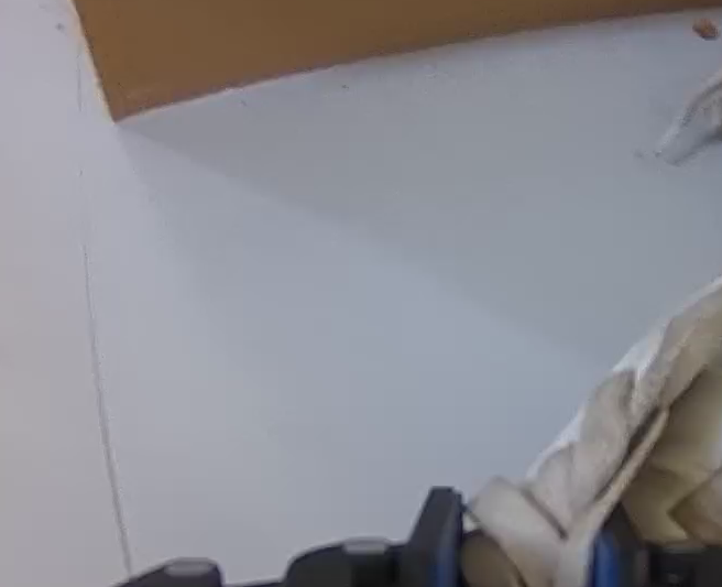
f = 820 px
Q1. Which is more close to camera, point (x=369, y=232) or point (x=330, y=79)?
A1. point (x=369, y=232)

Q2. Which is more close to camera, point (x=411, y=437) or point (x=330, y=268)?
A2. point (x=411, y=437)

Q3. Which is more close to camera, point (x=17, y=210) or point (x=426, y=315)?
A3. point (x=426, y=315)

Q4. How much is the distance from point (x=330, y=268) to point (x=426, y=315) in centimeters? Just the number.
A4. 4.1

